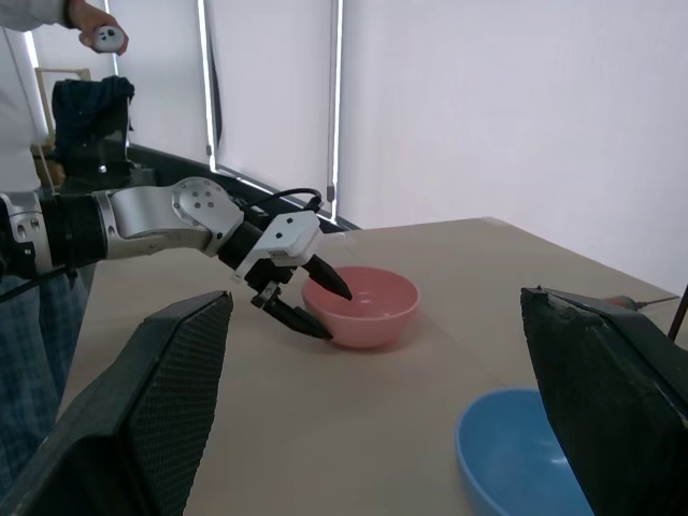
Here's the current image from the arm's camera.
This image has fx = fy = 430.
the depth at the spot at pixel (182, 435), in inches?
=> Approximately 2.8 inches.
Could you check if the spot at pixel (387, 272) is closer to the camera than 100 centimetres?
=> Yes.
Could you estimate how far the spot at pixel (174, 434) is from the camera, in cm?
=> Approximately 6.9 centimetres.
